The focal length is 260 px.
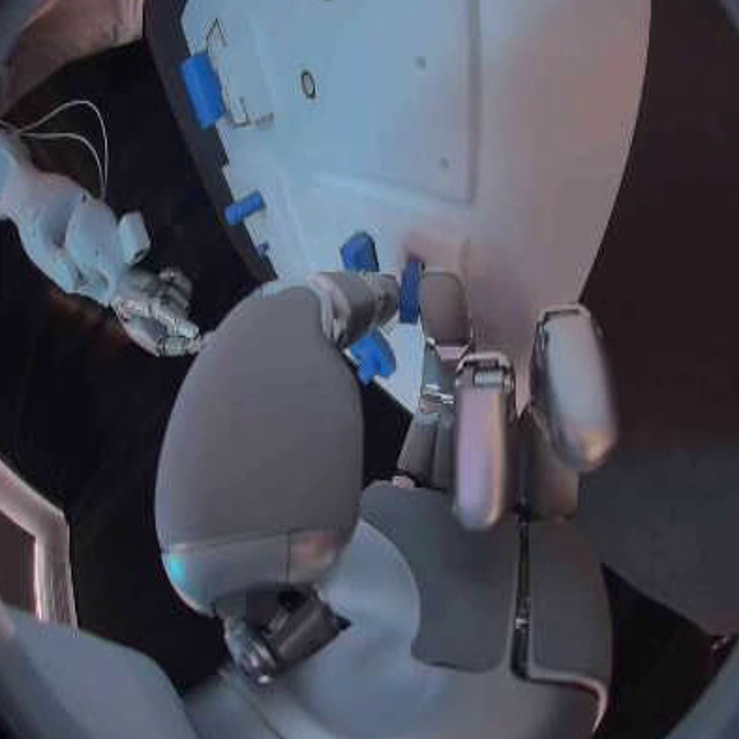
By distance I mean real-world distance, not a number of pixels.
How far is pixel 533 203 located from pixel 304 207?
0.520ft

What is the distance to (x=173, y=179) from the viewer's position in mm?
384

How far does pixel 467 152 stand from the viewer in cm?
7.1

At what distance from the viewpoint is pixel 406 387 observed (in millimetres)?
238

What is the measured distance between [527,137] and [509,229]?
0.03 m

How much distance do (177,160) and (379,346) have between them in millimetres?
562

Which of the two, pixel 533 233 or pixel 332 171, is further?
pixel 332 171

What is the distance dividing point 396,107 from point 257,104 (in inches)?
4.52

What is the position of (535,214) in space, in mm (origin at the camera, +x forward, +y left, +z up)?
(71, -60, 43)

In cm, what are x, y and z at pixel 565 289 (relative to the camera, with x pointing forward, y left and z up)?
(7.9, -7.7, 2.4)

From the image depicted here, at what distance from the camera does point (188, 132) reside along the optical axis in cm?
31.5

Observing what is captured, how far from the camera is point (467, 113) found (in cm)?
6.2

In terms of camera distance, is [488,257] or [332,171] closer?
[488,257]

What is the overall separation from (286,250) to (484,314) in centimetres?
21.1

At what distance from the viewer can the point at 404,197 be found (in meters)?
0.11

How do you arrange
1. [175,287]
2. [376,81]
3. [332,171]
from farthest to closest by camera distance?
[175,287]
[332,171]
[376,81]

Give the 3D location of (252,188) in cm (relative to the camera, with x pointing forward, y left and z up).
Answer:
(21.8, 12.4, 14.7)

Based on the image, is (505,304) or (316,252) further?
(316,252)

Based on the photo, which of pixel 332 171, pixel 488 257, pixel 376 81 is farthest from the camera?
pixel 332 171

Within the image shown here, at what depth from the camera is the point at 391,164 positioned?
0.10 meters

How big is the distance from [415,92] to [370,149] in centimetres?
3.4

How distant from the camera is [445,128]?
0.228 feet

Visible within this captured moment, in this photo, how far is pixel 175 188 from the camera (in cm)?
40.0
